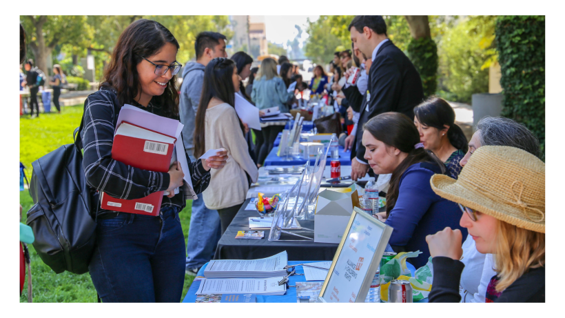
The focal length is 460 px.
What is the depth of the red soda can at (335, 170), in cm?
374.6
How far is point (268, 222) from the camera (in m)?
2.564
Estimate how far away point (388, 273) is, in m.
1.731
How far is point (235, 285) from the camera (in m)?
1.747
